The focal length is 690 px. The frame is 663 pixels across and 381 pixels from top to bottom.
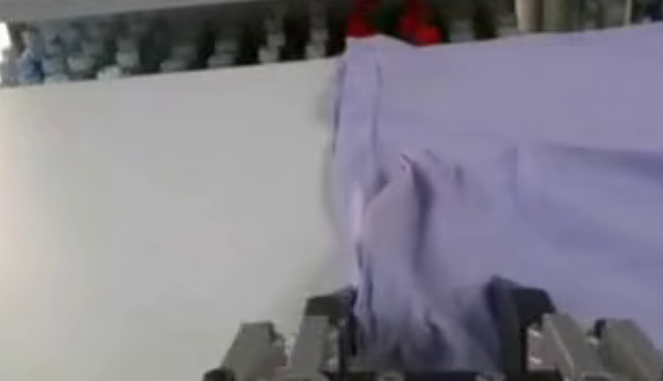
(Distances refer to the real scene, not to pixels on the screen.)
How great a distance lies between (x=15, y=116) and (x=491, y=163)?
0.252 metres

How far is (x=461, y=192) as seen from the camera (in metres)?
0.277

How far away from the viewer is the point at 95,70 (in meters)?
1.048

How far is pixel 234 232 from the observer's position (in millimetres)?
275

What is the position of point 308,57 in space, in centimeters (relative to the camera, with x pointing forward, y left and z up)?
(99.4, 3.2, 19.2)

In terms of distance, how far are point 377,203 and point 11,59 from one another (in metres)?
1.020

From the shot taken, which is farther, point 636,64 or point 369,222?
point 636,64

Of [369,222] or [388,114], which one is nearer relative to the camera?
[369,222]

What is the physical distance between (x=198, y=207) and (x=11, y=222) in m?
0.078

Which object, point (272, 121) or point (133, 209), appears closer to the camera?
point (133, 209)

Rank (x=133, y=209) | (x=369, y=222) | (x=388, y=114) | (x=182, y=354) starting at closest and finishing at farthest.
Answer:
(x=182, y=354), (x=369, y=222), (x=133, y=209), (x=388, y=114)

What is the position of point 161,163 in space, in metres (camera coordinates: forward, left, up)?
(0.322, 0.077, 0.013)

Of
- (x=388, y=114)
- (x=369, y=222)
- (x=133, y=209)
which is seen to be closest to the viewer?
(x=369, y=222)

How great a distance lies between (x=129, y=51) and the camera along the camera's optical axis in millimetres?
1058

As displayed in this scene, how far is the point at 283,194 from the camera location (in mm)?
292

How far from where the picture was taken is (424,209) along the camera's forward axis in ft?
0.891

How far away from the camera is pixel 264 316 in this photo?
23.6cm

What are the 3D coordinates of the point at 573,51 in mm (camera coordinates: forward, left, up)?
(361, -132, 75)

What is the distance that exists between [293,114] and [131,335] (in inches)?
5.81

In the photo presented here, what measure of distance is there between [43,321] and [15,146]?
0.447ft

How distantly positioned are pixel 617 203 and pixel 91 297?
0.199 m

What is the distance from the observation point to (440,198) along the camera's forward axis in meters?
0.274

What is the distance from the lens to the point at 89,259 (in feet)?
0.889
